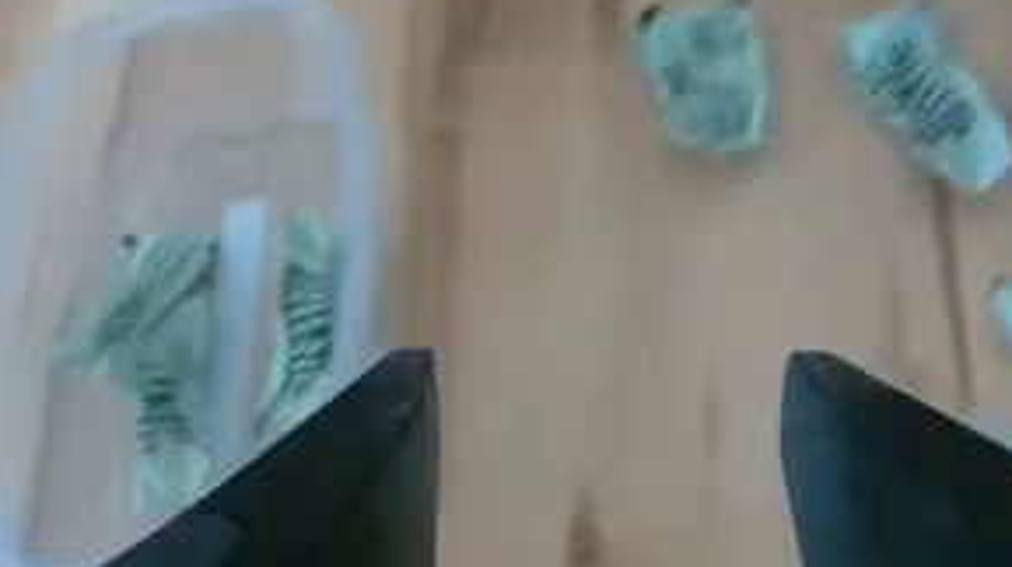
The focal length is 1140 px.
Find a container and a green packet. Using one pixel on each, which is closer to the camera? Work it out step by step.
Container: at (187, 124), depth ≈ 32.9 cm
Green packet: at (915, 85), depth ≈ 27.1 cm
Depths: 27.1 < 32.9
Answer: green packet
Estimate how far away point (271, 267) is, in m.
0.293
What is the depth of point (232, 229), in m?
0.306
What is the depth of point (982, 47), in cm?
27.8
